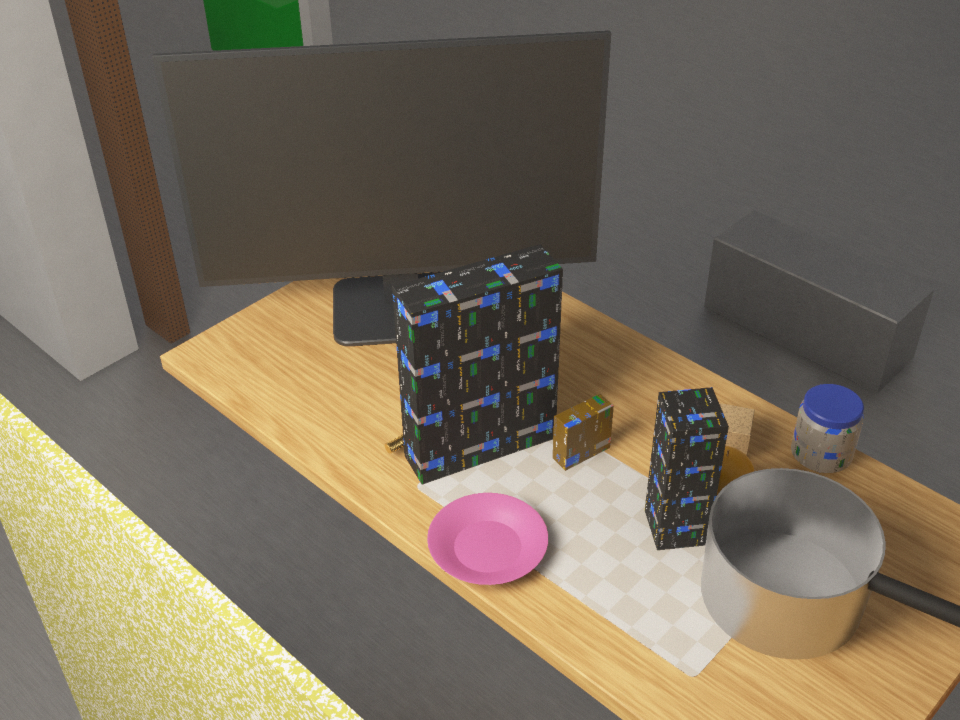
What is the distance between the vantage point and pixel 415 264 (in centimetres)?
180.6

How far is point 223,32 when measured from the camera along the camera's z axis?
445.8cm

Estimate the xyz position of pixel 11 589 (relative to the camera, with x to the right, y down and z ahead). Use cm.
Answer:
(-102.6, 50.2, 255.1)

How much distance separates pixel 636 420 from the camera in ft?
5.463

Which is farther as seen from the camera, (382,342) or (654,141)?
(654,141)

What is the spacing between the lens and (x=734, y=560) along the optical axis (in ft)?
4.793

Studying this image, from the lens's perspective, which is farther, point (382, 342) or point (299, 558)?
point (299, 558)

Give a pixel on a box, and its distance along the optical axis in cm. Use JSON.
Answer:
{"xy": [684, 466], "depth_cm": 138.4}

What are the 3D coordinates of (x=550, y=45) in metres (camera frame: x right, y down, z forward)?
(0.096, -0.430, 1.592)

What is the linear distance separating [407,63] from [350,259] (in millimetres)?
335

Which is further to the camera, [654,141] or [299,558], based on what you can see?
[654,141]

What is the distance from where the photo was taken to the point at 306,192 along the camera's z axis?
170.5 centimetres

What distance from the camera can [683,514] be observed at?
1440 mm

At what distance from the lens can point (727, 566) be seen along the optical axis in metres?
1.319

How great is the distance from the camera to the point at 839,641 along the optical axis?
1.352 metres

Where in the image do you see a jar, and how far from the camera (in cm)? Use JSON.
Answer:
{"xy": [828, 428], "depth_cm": 153.0}

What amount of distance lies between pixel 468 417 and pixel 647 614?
1.120ft

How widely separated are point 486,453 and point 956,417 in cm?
180.1

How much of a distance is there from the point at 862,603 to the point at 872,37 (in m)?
3.800
